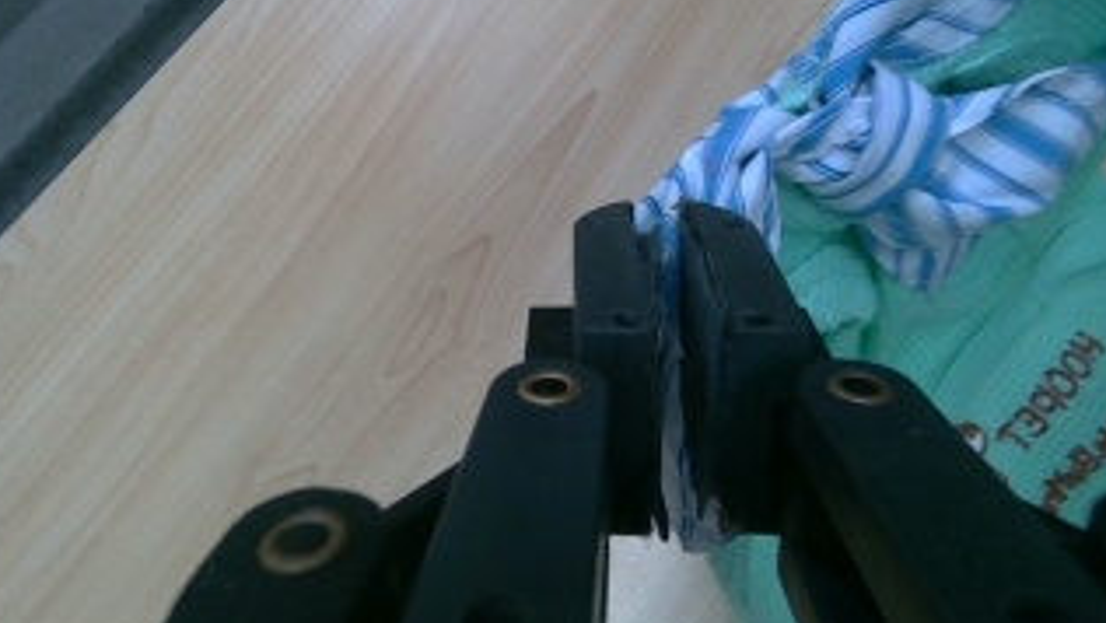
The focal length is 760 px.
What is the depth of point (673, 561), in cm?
22.8
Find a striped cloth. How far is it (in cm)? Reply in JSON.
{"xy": [929, 162], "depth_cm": 10.7}
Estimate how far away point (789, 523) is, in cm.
7.3
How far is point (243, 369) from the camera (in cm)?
27.8
